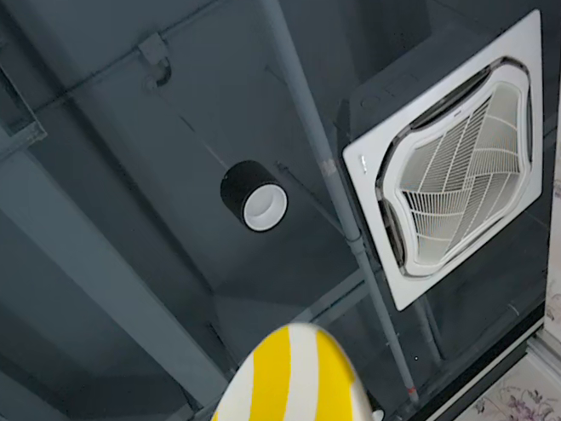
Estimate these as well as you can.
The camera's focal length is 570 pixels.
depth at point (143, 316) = 232.7 centimetres.
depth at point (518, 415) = 75.6 centimetres.
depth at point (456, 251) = 241.9 centimetres.
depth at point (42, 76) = 236.4 centimetres.
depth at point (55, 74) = 238.5 centimetres.
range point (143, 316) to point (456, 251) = 131.2 centimetres.
